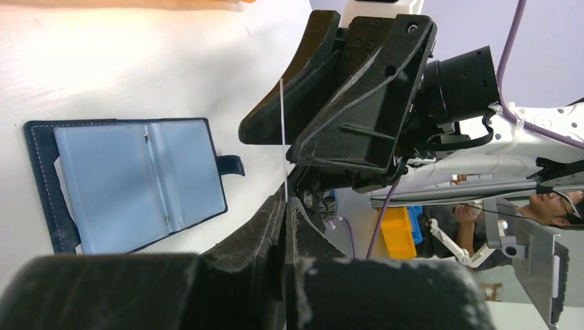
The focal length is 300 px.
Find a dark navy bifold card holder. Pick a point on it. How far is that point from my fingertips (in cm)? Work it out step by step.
Where the fingertips would meet: at (286, 201), depth: about 14.9 cm
Dark navy bifold card holder: at (140, 168), depth: about 23.8 cm
Forward = object depth - fingertip depth = 23.8 - 14.9 = 8.9 cm
Right of the fingertips: about -12.0 cm
Down from the fingertips: about -1.6 cm
Distance = sqrt(forward^2 + right^2 + down^2) = sqrt(8.9^2 + (-12.0)^2 + (-1.6)^2) = 15.0 cm
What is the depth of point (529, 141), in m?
0.342
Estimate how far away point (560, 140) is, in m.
0.338
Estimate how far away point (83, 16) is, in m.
0.222
